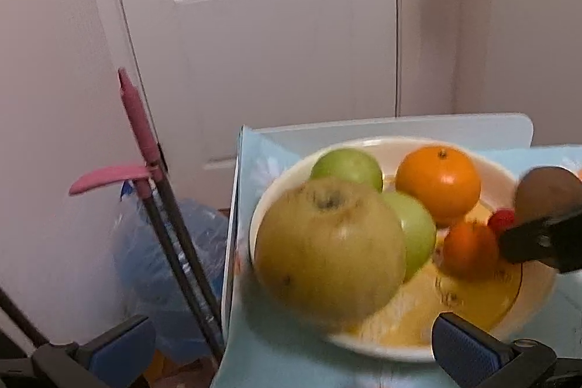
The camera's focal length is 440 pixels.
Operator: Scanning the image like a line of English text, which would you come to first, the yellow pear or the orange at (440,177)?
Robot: The yellow pear.
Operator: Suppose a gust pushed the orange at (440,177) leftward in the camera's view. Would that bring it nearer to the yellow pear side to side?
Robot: Yes.
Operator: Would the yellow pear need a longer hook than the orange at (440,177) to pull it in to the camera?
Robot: No.
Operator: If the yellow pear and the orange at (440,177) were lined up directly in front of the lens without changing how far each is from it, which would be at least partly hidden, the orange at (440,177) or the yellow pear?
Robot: The orange.
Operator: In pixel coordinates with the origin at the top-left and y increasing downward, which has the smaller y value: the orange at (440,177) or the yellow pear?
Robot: The orange.
